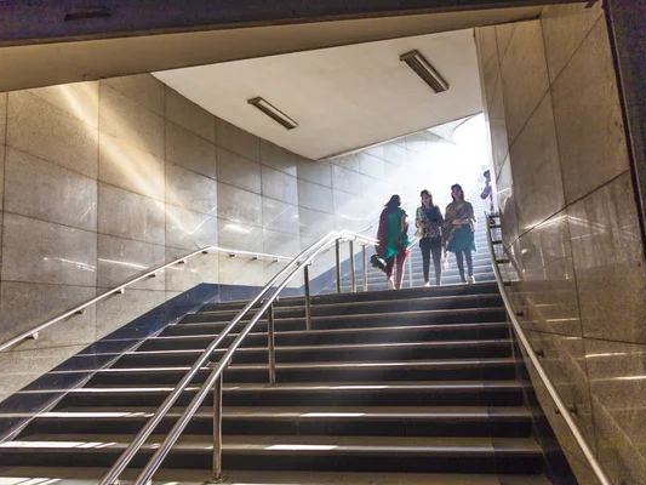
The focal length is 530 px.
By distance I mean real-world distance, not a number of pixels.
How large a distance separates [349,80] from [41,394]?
4939 mm

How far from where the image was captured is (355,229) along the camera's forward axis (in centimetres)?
1121

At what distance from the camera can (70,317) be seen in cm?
480

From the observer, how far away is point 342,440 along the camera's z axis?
331 cm

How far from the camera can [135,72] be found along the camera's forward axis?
2.89 metres

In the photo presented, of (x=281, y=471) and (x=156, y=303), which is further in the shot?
(x=156, y=303)

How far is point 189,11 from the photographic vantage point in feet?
6.76

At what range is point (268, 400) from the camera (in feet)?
12.9

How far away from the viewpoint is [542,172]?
257 centimetres

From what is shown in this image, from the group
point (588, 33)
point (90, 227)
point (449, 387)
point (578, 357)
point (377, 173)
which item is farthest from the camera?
point (377, 173)

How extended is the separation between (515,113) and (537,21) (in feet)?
2.28

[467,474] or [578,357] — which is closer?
[578,357]

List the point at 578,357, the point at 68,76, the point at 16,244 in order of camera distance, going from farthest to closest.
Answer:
the point at 16,244
the point at 68,76
the point at 578,357

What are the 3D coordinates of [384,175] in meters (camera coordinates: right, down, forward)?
(1.45, -1.59, 12.50)

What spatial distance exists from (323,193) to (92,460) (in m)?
7.24

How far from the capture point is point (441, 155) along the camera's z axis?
1579 centimetres

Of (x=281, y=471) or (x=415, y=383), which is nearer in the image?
(x=281, y=471)

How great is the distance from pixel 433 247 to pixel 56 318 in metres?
4.46

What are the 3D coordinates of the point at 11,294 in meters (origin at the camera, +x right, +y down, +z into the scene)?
(-2.50, 0.41, 4.21)

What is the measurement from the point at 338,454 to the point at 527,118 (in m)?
2.15

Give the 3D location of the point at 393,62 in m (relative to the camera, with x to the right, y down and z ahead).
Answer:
(0.84, -2.15, 6.35)

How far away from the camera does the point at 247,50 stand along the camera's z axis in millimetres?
2592

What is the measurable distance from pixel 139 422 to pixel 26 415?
1.06 m
